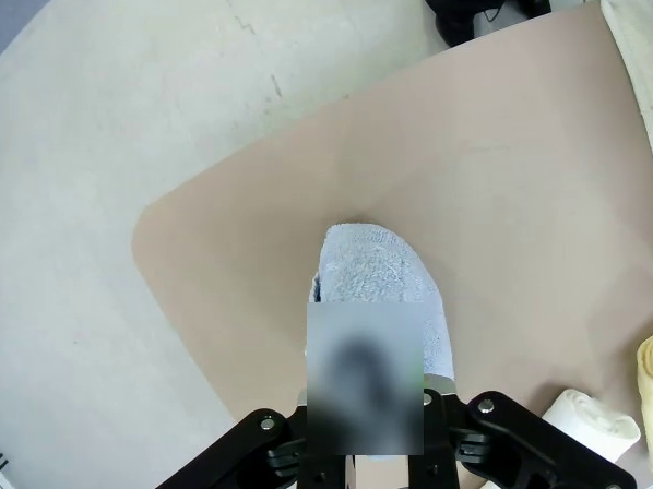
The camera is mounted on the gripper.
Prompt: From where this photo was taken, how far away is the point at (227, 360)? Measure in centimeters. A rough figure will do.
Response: ~33 cm

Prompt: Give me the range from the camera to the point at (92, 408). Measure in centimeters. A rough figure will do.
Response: ~155 cm

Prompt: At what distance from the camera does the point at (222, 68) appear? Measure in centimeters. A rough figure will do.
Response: ~109 cm

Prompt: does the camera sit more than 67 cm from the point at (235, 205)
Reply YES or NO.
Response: NO

